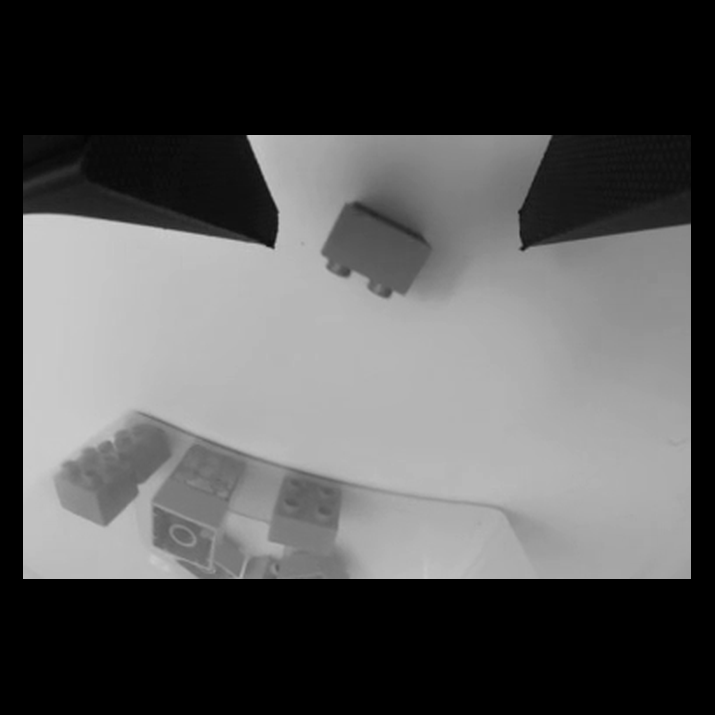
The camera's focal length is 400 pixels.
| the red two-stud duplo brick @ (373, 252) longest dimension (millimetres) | 32 |
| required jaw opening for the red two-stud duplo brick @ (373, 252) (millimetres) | 20 |
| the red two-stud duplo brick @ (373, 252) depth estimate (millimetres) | 125 |
